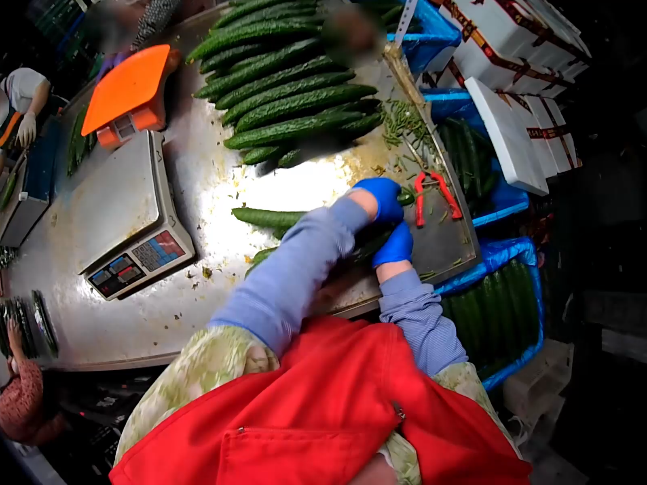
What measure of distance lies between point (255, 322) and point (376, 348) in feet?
0.452

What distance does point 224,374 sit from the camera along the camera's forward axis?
17.1cm

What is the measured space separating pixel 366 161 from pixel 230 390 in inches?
19.05

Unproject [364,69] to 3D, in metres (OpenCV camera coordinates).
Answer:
(0.103, -0.438, 0.513)

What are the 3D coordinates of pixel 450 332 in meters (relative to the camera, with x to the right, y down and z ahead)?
(0.189, 0.135, 0.317)

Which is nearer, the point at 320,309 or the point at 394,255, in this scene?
the point at 394,255

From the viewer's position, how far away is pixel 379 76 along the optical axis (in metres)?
0.523

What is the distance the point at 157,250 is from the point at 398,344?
1.556 ft

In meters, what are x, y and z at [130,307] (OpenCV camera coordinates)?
(-0.505, 0.168, 0.486)

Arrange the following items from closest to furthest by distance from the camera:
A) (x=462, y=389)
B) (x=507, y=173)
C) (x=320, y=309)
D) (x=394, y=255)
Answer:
(x=462, y=389)
(x=394, y=255)
(x=320, y=309)
(x=507, y=173)

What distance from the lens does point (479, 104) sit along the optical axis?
0.575 meters

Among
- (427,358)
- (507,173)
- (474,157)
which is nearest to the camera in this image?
(427,358)

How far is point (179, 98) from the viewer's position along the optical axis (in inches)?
20.02

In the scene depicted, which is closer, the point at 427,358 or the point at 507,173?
the point at 427,358

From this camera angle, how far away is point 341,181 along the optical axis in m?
0.500

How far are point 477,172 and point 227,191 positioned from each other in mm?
701

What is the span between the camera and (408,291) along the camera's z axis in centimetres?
35.0

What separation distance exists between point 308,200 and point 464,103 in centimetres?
68.8

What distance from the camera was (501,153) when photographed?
54.2 cm

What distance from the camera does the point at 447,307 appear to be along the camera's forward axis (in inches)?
21.24

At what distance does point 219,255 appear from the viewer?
0.494m

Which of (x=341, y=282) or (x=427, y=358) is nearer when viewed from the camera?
(x=427, y=358)

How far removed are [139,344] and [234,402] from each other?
1.855ft
